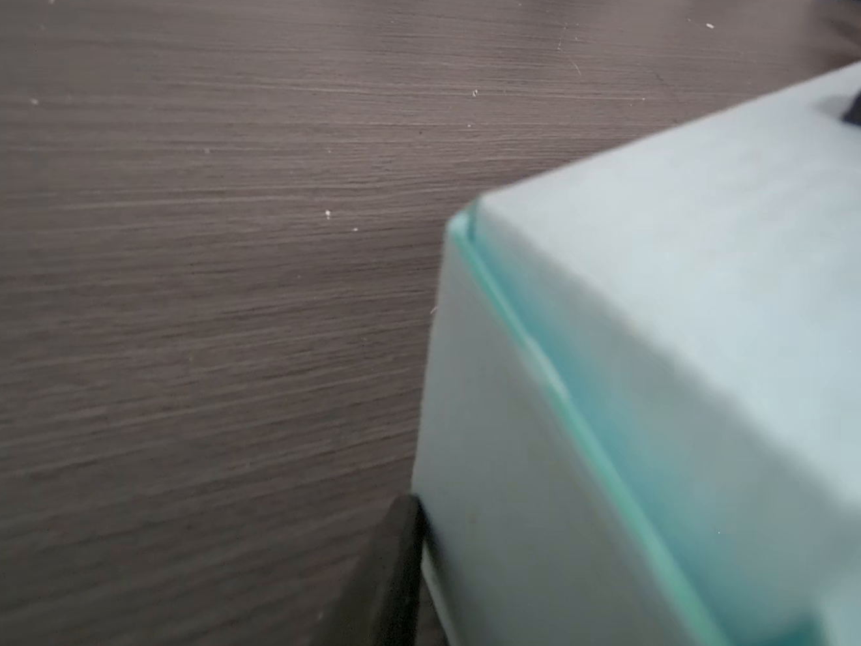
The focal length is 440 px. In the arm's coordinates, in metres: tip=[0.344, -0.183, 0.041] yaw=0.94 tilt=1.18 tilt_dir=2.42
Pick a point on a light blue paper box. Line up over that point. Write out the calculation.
Light blue paper box: pixel (563, 588)
Where the gripper would land: (477, 523)
Gap right in the image ~ -0.001 m
Gap up in the image ~ -0.016 m
Image right, in the arm's axes = (cos(yaw), sin(yaw)) = (cos(0.94), sin(0.94)) = (0.590, 0.808)
Image up, in the arm's axes = (-sin(yaw), cos(yaw)) = (-0.808, 0.590)
Move = gap right * image right + gap up * image up = -0.001 * (0.590, 0.808) + (-0.016) * (-0.808, 0.590) = (0.012, -0.010) m
Target = tip + move = (0.344, -0.183) + (0.012, -0.010) = (0.356, -0.193) m
Distance to move = sqrt(0.012**2 + (-0.010)**2) = 0.016 m
Lined up before the move (within 0.02 m)? 0.016 < 0.02, so yes
